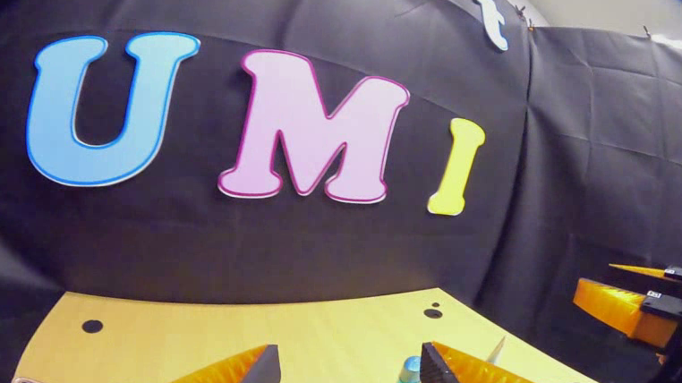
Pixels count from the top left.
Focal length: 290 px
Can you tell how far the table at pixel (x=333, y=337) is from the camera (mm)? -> 543 mm
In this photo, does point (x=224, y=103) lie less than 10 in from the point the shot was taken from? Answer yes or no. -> no
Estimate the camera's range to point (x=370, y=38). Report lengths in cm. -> 55.1 cm
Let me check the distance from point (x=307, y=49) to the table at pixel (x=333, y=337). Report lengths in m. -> 0.678 m
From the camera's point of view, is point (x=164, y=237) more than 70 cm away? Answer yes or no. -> no
